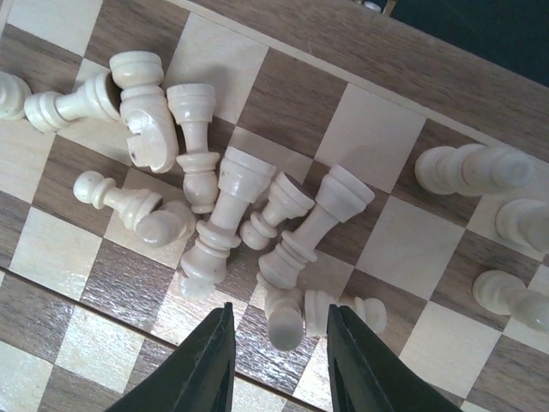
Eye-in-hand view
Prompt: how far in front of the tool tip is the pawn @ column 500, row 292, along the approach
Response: 1.9 centimeters

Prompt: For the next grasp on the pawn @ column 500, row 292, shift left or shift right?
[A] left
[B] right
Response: [B]

